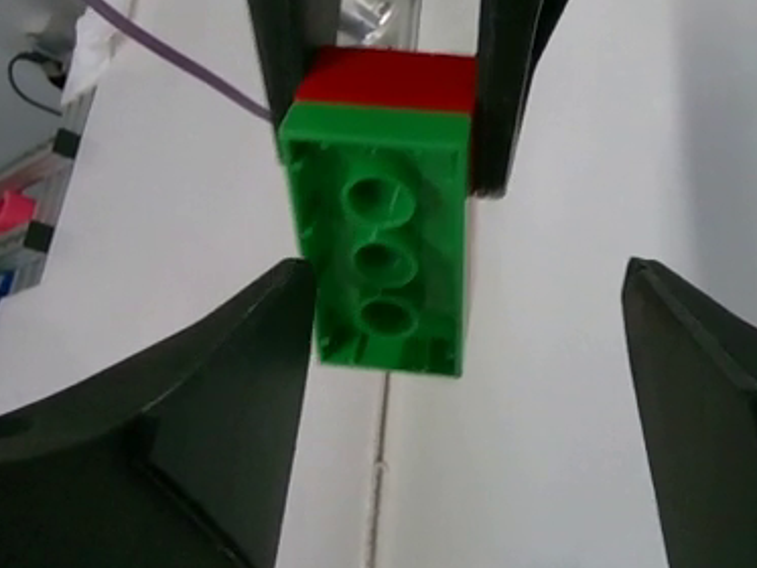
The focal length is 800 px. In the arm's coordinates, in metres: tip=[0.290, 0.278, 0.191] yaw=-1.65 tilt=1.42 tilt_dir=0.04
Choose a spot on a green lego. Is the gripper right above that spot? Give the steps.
Green lego: pixel (378, 183)
Spot straight below the gripper: (466, 283)
Gap right in the image ~ -0.003 m
Gap up in the image ~ 0.013 m
Image right, in the arm's axes = (cos(yaw), sin(yaw)) = (cos(-1.65), sin(-1.65)) = (-0.079, -0.997)
Image up, in the arm's axes = (-sin(yaw), cos(yaw)) = (0.997, -0.079)
Move = gap right * image right + gap up * image up = -0.003 * (-0.079, -0.997) + 0.013 * (0.997, -0.079) = (0.013, 0.002) m
Target = tip + move = (0.290, 0.278) + (0.013, 0.002) = (0.303, 0.280) m
Length of the move = sqrt(0.013**2 + 0.002**2) = 0.013 m
Lined up (within 0.02 m)? 0.013 < 0.02, so yes
